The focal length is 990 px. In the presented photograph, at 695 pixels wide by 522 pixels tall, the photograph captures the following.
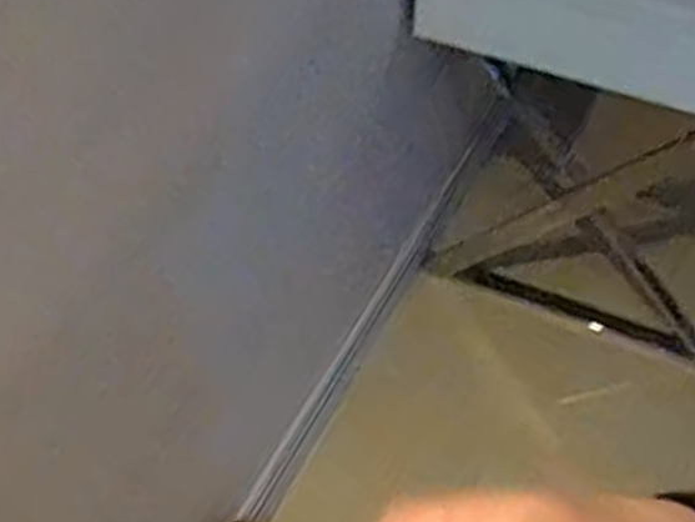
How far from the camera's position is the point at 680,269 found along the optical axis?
5.922ft

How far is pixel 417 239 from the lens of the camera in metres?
1.874

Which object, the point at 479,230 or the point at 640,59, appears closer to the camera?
the point at 640,59

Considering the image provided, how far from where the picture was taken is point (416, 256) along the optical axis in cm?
190.7

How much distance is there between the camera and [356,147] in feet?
5.759

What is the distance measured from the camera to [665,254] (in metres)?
1.781

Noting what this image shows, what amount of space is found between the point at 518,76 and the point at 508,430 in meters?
0.743

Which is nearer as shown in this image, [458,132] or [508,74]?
[508,74]

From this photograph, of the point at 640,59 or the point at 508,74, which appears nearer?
the point at 640,59

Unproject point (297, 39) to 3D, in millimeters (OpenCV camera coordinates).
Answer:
(-81, -363, 1620)

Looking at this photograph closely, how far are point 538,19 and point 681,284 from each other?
71.4 cm

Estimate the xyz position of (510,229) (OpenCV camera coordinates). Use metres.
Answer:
(0.301, -0.058, 1.804)

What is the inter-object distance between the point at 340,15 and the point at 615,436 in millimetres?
937

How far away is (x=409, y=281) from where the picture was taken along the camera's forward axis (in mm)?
1946

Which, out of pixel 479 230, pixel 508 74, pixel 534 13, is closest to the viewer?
pixel 534 13

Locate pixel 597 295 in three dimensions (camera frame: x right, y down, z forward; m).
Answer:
(0.468, 0.065, 1.827)

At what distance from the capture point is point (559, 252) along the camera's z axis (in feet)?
5.941

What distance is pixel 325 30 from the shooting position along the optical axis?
1.578 meters

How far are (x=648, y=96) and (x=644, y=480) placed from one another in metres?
0.844

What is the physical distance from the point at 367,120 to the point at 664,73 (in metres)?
0.540

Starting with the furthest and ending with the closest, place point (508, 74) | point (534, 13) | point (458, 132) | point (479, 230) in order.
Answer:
point (479, 230) > point (458, 132) > point (508, 74) > point (534, 13)

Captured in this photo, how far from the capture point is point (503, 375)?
74.45 inches

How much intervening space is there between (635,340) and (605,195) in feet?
1.004
